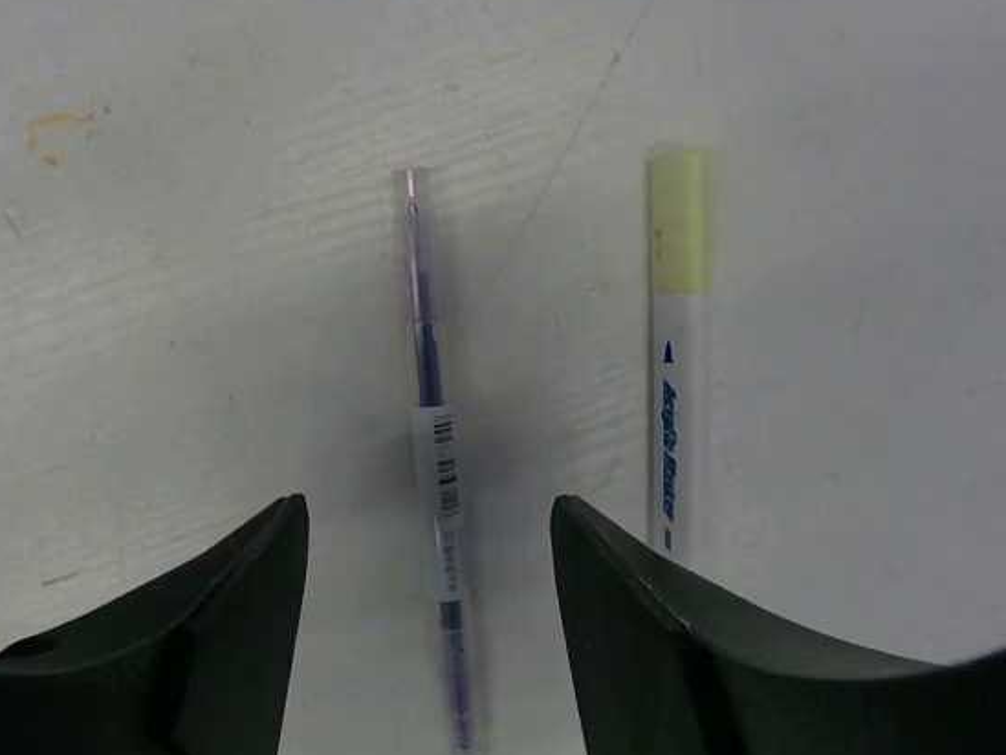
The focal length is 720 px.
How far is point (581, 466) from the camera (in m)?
0.18
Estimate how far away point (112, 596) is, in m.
0.18
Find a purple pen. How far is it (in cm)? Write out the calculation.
Pixel: (433, 420)
Opposite edges: (408, 168), (465, 754)
Size in the image = √((465 − 408)² + (754 − 168)²) = 589 px
Physical size ≈ 15.0 cm
Depth = focal length × physical size / size in the image = 720 × 15.0 / 589 = 18.3 cm
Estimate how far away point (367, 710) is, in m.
0.19
